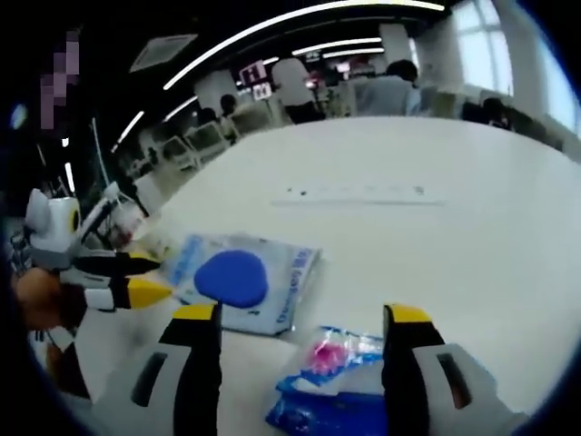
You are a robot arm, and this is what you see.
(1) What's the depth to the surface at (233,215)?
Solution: 34.6 centimetres
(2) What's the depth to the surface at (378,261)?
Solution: 19.8 centimetres
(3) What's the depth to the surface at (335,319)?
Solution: 16.2 centimetres
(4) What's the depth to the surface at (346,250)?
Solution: 22.2 centimetres
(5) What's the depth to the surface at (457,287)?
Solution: 13.9 centimetres
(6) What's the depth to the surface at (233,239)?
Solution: 26.5 centimetres
